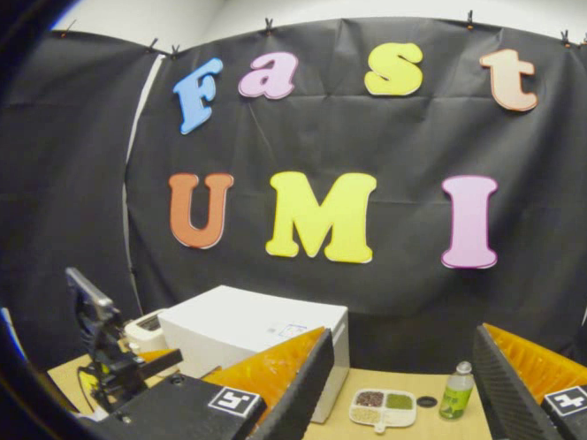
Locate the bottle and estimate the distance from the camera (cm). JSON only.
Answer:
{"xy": [456, 391], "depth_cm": 40.5}

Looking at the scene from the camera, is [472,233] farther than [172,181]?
No

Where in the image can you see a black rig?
(104, 338)

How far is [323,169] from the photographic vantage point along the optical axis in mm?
895

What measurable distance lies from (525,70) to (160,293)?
1767 mm

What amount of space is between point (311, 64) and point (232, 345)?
101.8 cm

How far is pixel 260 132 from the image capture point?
974mm

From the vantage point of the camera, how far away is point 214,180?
1011mm

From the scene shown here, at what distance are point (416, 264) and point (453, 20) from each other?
3.436 feet

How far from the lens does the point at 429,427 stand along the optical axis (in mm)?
416

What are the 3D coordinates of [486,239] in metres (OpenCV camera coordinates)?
(0.559, 0.069, 0.682)

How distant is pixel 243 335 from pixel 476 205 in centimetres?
74.2

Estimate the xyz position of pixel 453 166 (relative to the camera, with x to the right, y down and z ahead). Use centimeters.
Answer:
(46.5, -18.8, 72.7)

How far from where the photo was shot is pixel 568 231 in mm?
548

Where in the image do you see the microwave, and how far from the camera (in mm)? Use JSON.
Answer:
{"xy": [250, 325], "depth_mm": 605}

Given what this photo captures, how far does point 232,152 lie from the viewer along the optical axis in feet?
3.237

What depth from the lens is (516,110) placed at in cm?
61.9

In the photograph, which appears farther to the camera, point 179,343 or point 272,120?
point 272,120

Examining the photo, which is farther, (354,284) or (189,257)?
(189,257)

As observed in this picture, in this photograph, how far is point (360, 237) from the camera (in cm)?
85.2
